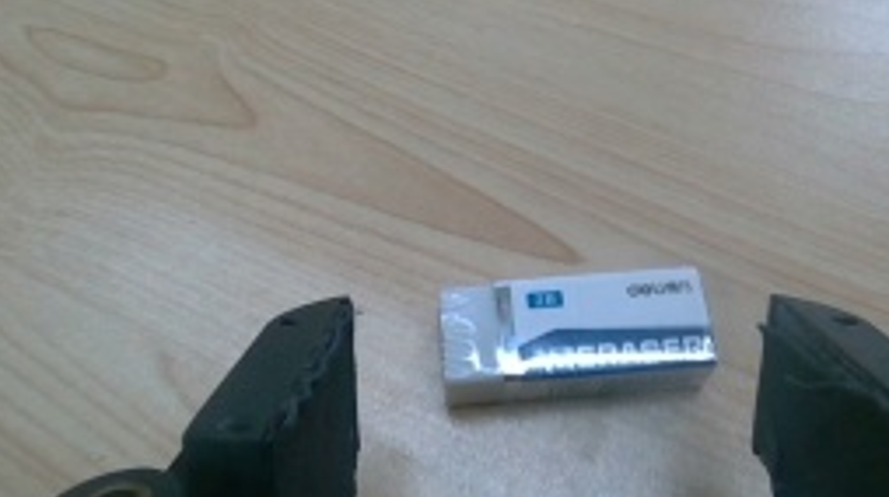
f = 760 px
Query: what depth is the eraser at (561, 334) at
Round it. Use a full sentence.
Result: From where the picture was taken, the eraser at (561, 334) is about 0.12 meters away.
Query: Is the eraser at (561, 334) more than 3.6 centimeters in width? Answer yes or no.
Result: no
